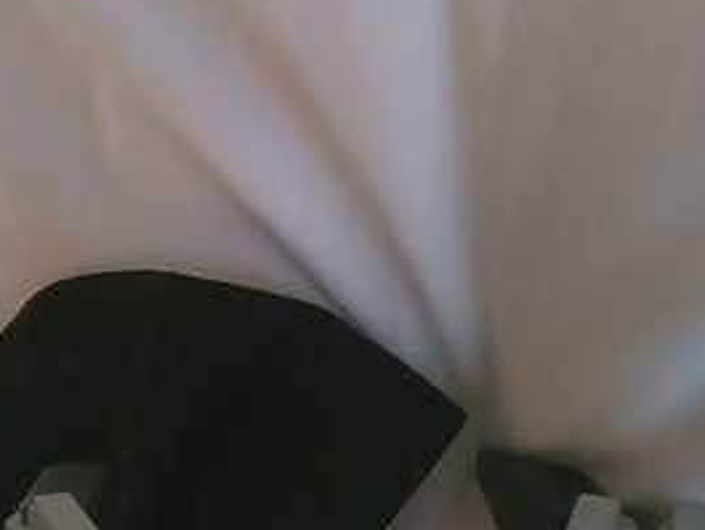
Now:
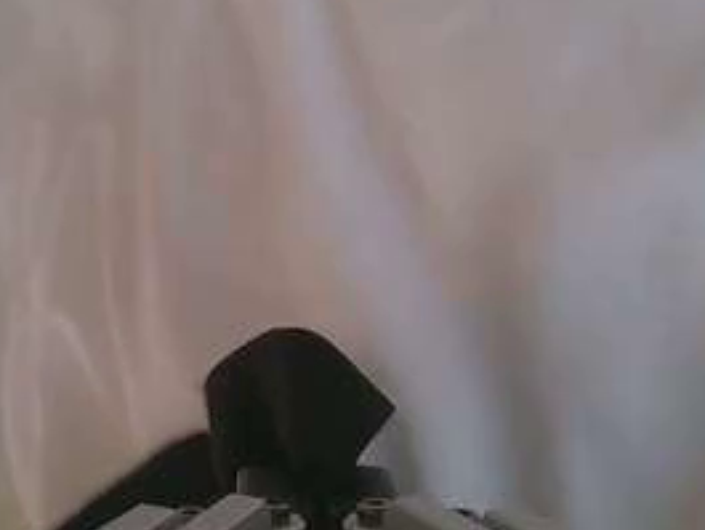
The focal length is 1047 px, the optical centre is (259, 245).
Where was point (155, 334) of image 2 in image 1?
out of view
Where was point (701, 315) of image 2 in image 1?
out of view
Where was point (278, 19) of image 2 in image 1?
out of view
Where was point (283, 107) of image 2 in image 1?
out of view
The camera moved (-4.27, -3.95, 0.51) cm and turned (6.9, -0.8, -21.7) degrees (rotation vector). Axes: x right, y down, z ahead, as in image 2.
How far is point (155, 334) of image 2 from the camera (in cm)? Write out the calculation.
Match in image 1: out of view, so can't triangulate
Depth ~ 31.3 cm
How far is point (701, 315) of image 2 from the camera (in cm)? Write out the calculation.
Match in image 1: out of view, so can't triangulate
Depth ~ 18.6 cm
